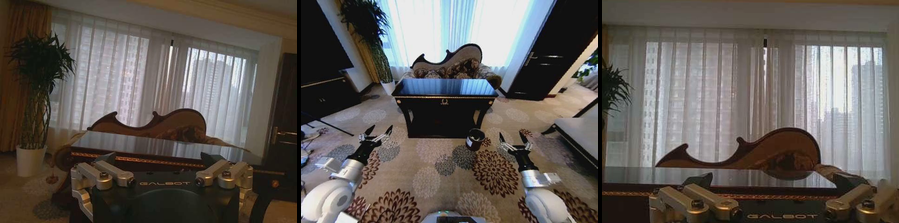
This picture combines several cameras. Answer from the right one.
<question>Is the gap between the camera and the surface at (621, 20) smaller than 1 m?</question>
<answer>no</answer>
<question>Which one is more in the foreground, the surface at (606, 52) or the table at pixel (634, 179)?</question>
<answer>The table at pixel (634, 179), it seems.</answer>
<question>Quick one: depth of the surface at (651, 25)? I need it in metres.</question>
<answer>The depth is 3.153 m.</answer>
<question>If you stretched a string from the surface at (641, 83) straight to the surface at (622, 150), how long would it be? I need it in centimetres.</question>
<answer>86.1 cm</answer>
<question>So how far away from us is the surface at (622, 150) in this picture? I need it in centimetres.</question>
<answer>Approximately 319.4 cm.</answer>
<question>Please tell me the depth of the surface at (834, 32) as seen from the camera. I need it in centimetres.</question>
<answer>Around 327.3 cm.</answer>
